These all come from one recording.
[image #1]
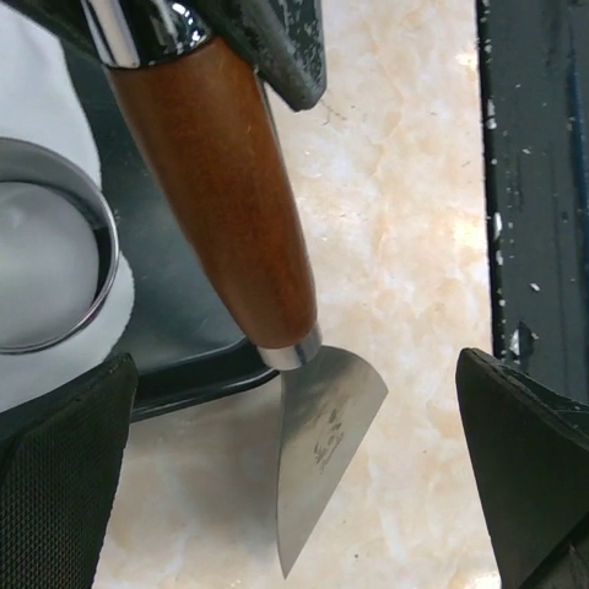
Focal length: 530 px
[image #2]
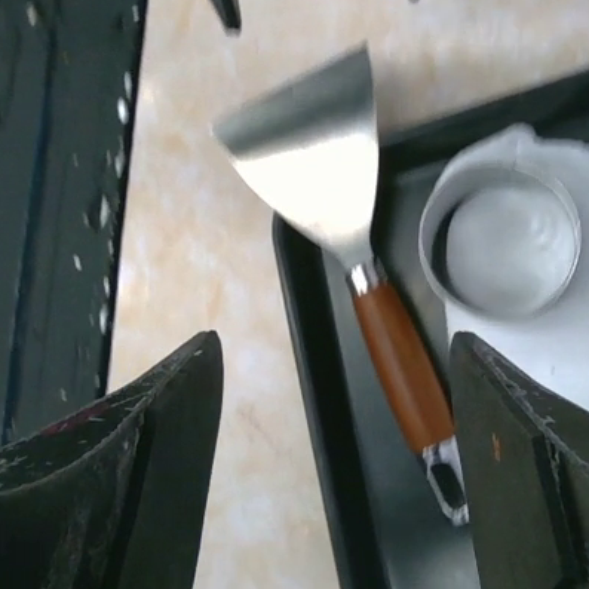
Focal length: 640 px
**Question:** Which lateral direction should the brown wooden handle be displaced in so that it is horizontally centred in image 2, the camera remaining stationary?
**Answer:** Left

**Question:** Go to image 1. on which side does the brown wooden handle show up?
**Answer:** Left

